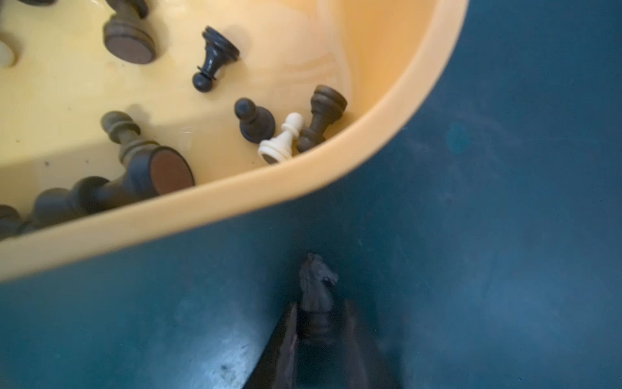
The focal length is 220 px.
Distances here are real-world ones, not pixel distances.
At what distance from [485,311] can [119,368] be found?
16.9 centimetres

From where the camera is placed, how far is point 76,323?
0.328 feet

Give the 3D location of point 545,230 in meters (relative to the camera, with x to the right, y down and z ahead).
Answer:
(0.111, 0.017, 0.105)

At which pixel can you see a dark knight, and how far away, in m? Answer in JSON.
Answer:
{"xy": [318, 286], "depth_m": 0.092}

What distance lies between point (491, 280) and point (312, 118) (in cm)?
10.9

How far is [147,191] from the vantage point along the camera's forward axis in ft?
0.259

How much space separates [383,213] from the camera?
0.345ft

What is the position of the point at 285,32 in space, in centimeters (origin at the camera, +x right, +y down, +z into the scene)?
(-1.4, -7.4, 10.8)

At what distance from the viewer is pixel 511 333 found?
0.100m

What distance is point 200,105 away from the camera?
0.104 meters

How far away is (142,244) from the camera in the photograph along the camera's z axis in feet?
0.339

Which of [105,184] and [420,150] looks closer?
[105,184]

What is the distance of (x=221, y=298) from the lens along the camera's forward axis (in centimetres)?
10.1

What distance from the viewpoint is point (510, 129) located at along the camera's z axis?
0.109m

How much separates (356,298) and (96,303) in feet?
0.396

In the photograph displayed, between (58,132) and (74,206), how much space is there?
0.148 ft

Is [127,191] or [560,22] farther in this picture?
[560,22]
